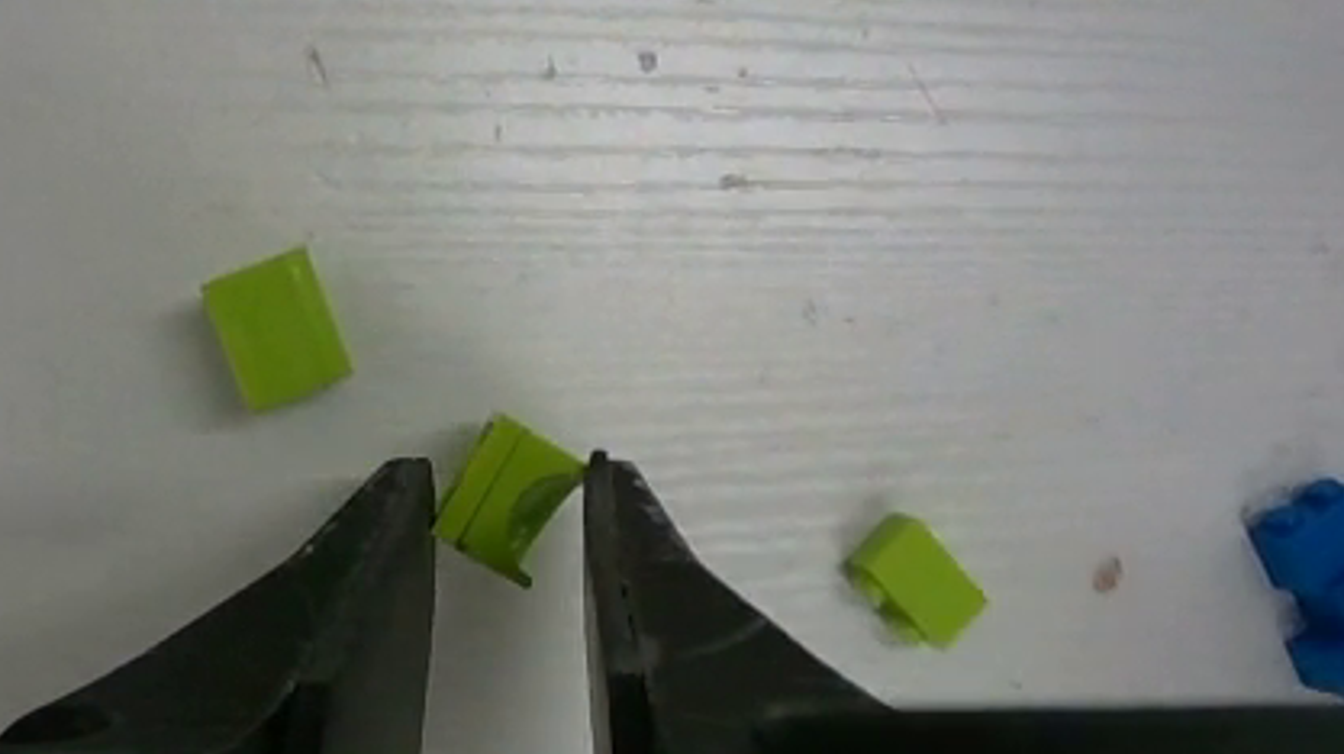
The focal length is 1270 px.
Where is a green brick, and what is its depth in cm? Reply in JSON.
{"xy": [272, 317], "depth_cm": 14.5}
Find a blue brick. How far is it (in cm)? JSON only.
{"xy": [1332, 662], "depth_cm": 18.1}
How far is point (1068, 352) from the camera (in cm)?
18.1
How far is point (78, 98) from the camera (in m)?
0.154
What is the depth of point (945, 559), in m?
0.169
